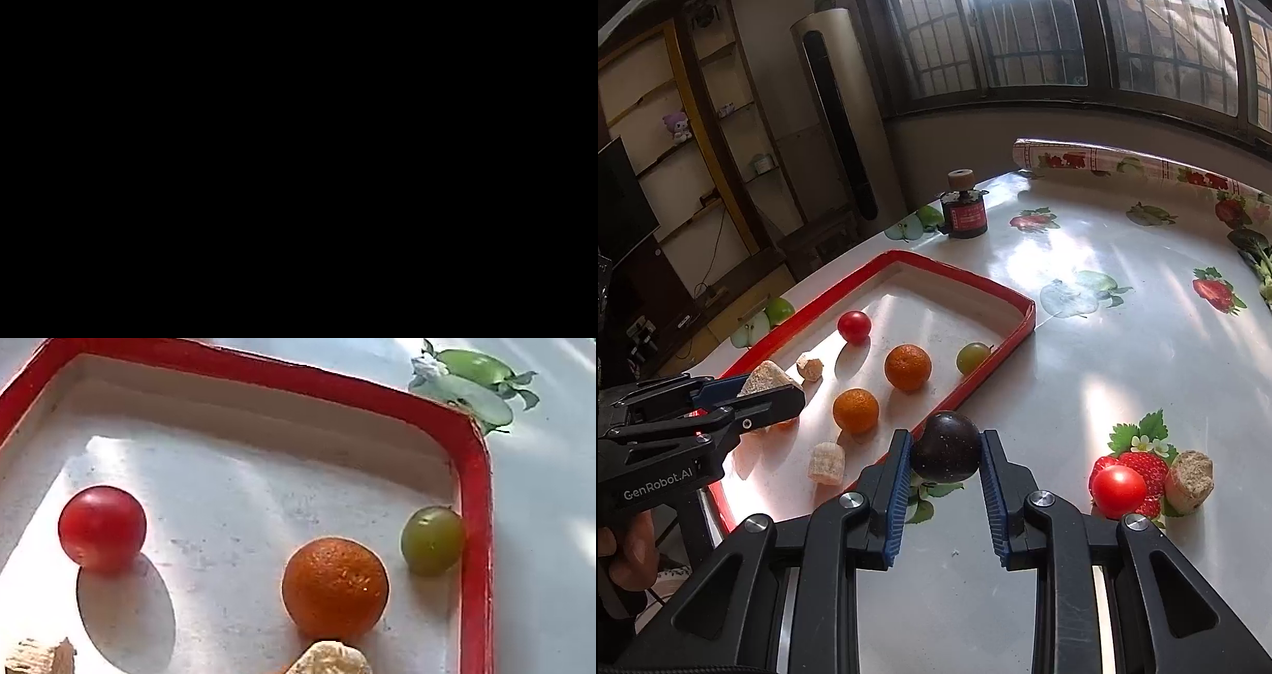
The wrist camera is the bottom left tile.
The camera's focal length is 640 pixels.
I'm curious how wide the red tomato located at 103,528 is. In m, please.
0.03 m
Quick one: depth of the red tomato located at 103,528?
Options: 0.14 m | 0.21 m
0.21 m
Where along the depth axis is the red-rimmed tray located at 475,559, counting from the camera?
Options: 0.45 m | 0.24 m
0.24 m
